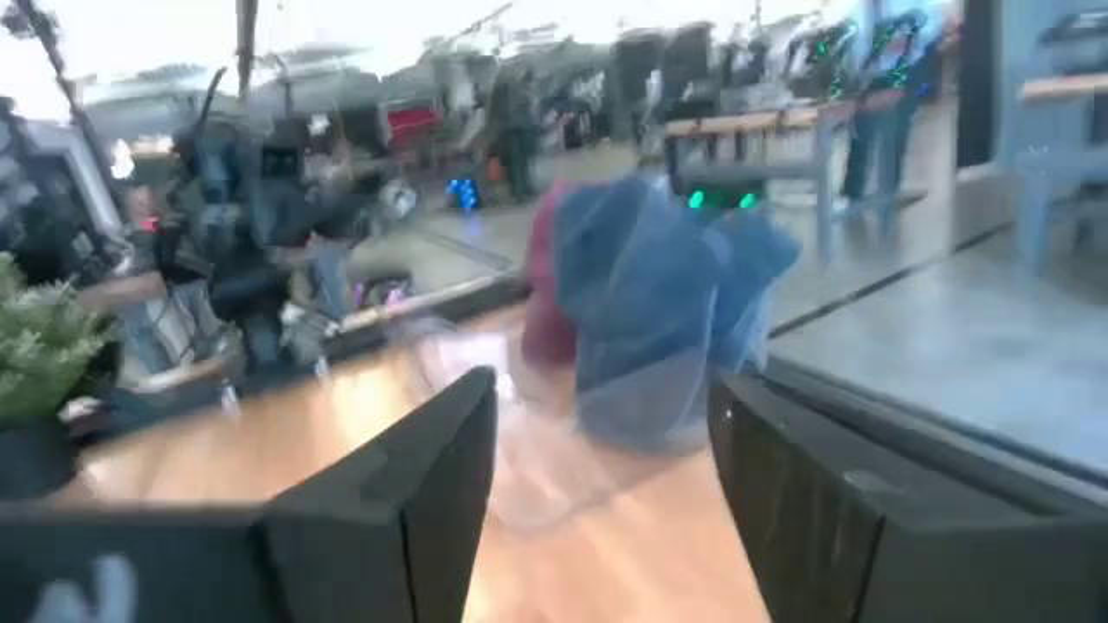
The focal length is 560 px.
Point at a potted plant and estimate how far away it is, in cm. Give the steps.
Pixel: (56, 336)
Edge pixels: (57, 286), (57, 488)
Span in the image = 488 - 286 = 202 px
True span ~ 19.7 cm
Distance from the camera = focal length * true span / span in the image = 560 * 19.7 / 202 = 54.6 cm
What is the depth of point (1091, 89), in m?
2.177
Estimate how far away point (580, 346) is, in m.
0.450
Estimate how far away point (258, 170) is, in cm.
54.9
